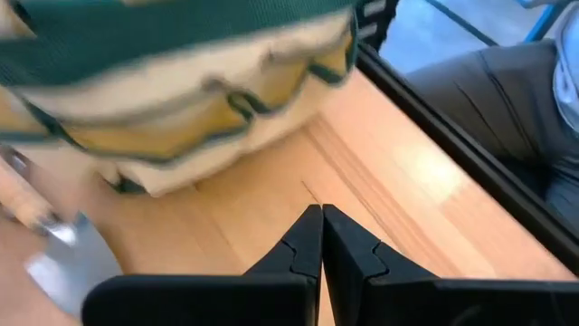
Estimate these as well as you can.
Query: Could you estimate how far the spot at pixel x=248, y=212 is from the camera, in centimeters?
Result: The depth is 21cm.
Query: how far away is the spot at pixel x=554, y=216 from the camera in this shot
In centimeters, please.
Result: It's about 22cm away.
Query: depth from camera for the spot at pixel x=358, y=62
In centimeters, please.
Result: It's 30cm away.
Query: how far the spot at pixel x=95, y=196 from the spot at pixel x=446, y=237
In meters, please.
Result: 0.25m
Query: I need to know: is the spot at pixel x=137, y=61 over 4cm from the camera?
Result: Yes
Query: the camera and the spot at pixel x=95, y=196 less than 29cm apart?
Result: Yes
